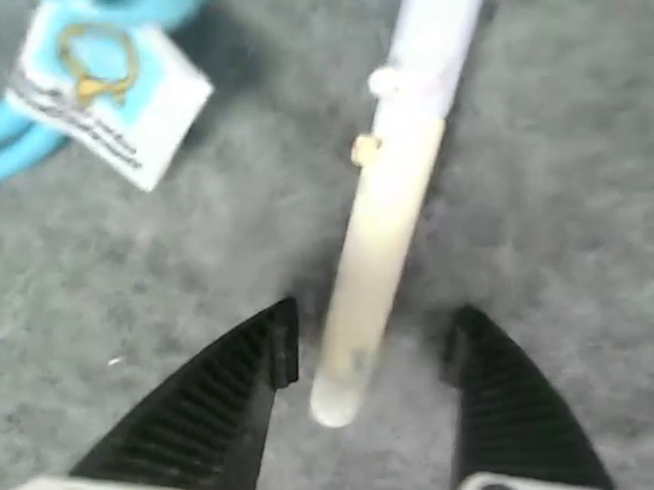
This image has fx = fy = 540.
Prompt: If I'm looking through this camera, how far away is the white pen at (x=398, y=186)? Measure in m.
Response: 0.101 m

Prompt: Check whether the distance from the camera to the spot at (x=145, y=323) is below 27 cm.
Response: yes

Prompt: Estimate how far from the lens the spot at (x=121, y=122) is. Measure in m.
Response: 0.099 m

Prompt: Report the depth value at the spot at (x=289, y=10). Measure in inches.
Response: 3.7 in

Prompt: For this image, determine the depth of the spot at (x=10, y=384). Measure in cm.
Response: 13.6 cm

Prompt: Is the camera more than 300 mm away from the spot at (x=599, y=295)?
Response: no

